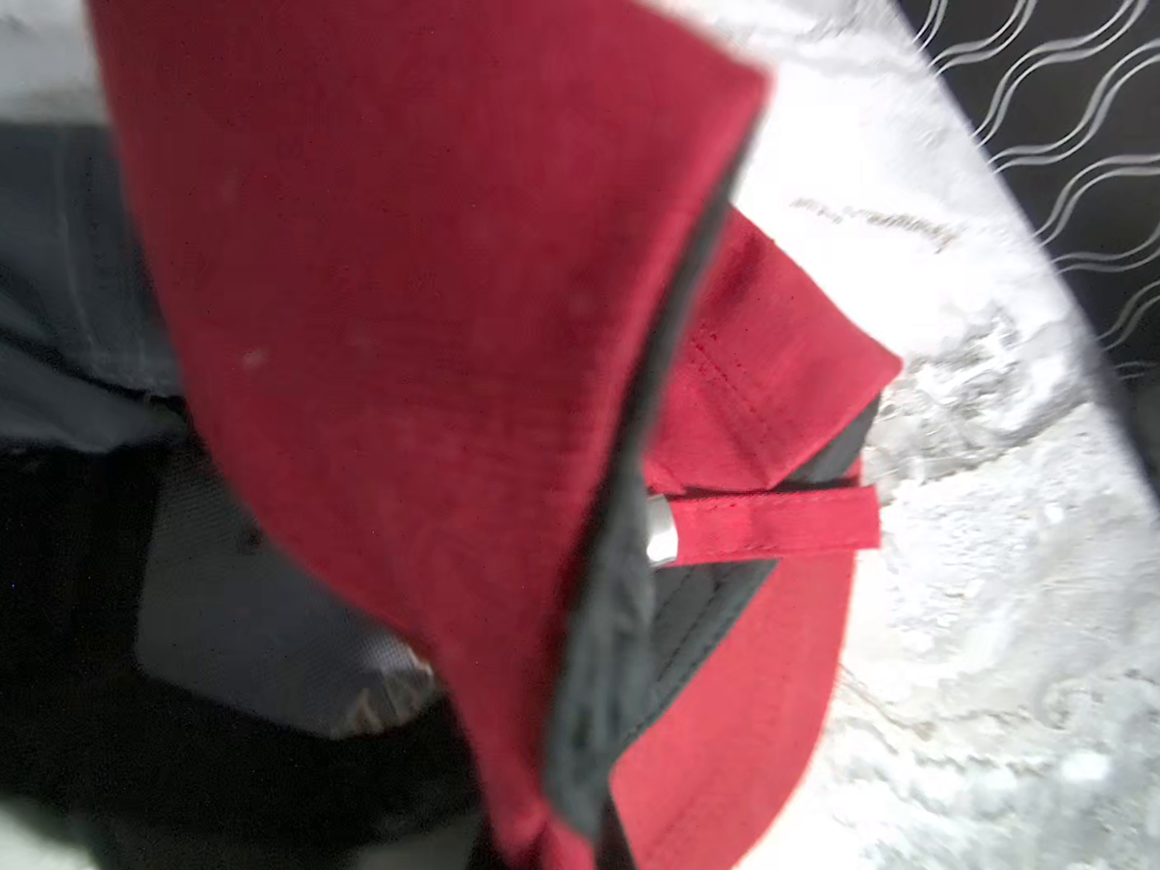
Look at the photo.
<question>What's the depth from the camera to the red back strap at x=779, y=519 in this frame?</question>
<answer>~15 cm</answer>
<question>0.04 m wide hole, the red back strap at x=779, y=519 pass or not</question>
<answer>yes</answer>
